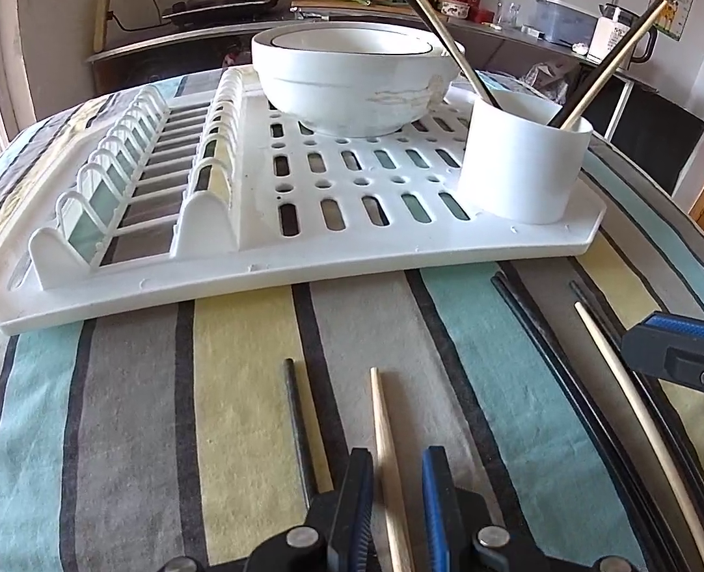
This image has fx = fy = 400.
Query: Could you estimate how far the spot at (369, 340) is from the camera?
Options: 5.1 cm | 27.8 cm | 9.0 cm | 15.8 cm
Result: 15.8 cm
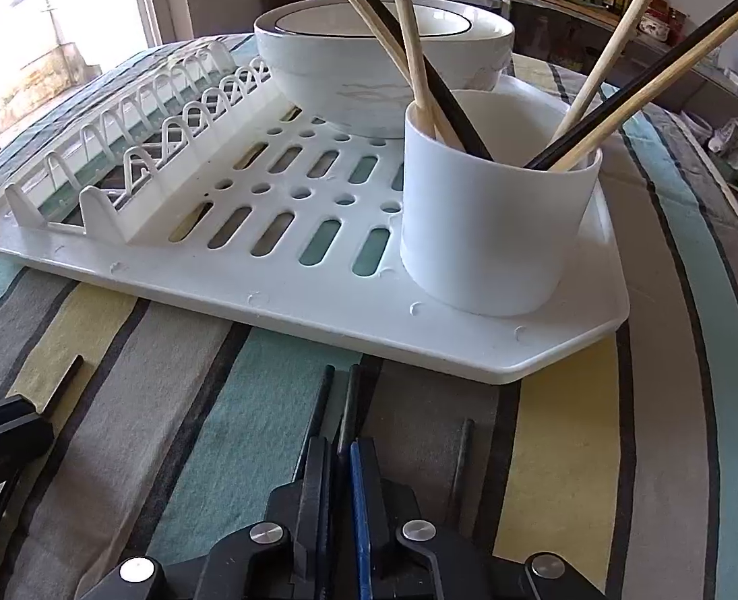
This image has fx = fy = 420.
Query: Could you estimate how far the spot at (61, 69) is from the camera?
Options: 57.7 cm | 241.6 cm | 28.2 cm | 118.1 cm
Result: 241.6 cm
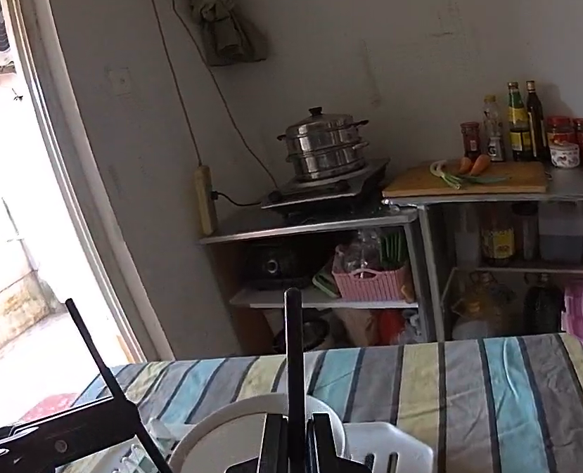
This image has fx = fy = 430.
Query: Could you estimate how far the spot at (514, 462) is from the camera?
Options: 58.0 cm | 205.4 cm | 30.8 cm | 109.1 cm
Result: 30.8 cm
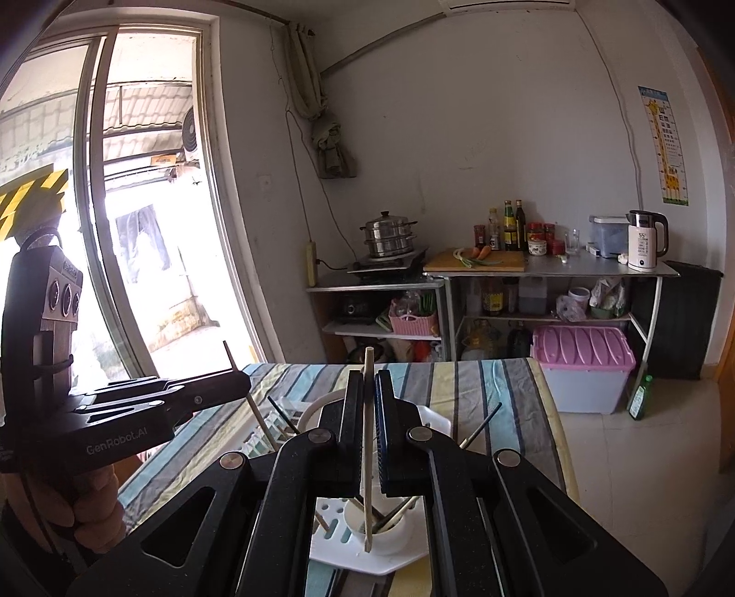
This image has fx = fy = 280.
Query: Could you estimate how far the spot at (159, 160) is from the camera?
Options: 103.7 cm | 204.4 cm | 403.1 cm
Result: 204.4 cm
